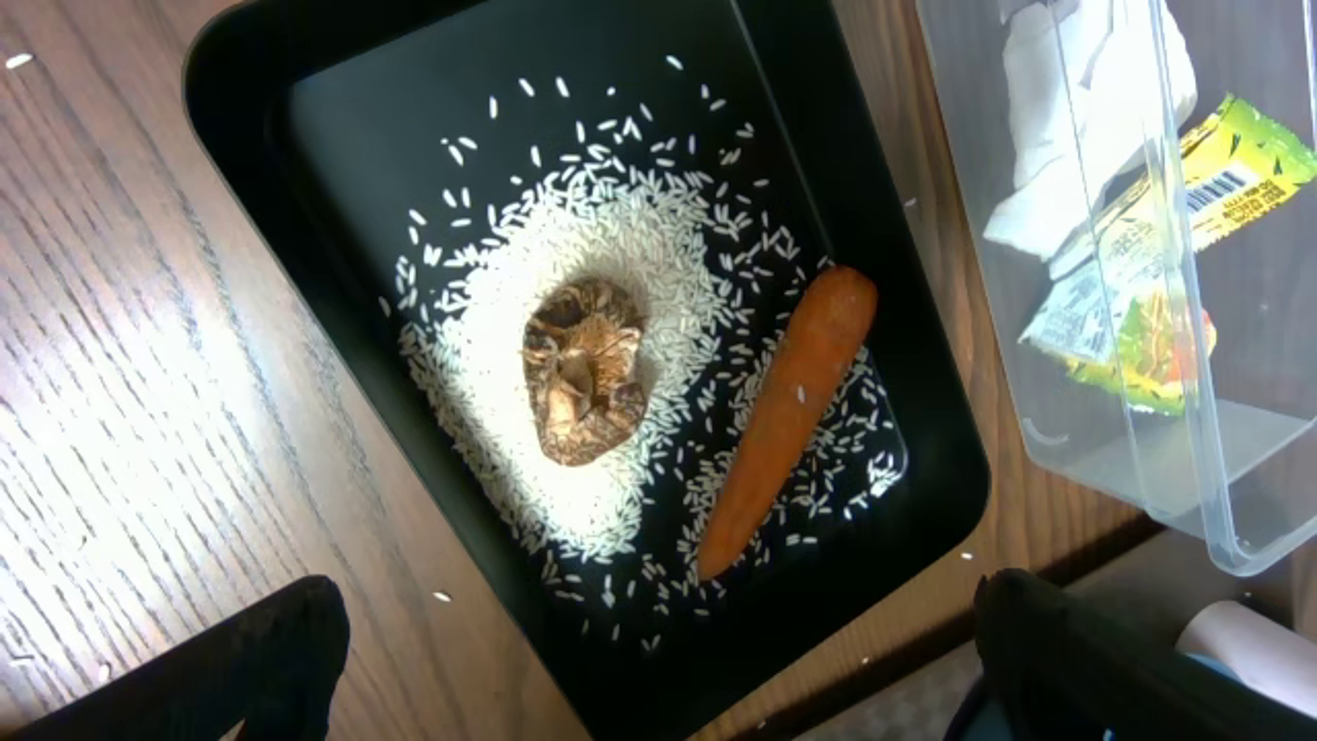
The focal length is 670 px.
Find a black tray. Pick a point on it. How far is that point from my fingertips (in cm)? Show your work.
Where the fingertips would meet: at (656, 609), depth ≈ 9.5 cm
Black tray: at (303, 136), depth ≈ 20.9 cm
Forward = object depth − fingertip depth = 20.9 − 9.5 = 11.4 cm
Right of the fingertips ≈ -11.3 cm
Down from the fingertips ≈ -10.8 cm
Distance = √(forward² + right² + down²) = √(11.4² + (-11.3)² + (-10.8)²) = 19.3 cm
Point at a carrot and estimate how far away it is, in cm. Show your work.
Pixel: (838, 305)
Edges: (697, 572), (857, 272)
Size in the image = √((857 − 697)² + (572 − 272)²) = 340 px
Real size ≈ 13.4 cm
Depth = focal length × real size / size in the image = 670 × 13.4 / 340 = 26.4 cm
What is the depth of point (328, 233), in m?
0.216
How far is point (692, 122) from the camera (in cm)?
24.7
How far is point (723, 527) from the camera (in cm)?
26.6
